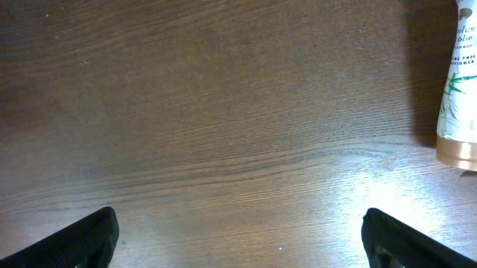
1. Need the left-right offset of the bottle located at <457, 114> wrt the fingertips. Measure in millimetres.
183 mm right
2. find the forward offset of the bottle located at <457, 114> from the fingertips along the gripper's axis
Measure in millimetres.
117 mm
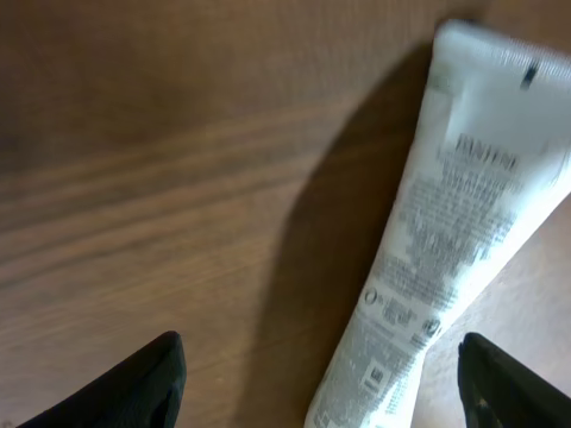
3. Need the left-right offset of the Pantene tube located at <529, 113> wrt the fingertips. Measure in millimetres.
76 mm right
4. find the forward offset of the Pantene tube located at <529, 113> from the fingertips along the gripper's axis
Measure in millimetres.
68 mm
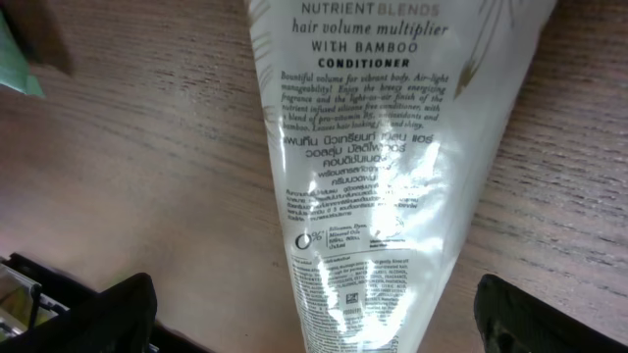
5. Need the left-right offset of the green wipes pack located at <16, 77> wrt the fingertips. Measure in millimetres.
139 mm left
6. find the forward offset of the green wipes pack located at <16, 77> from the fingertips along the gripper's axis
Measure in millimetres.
81 mm
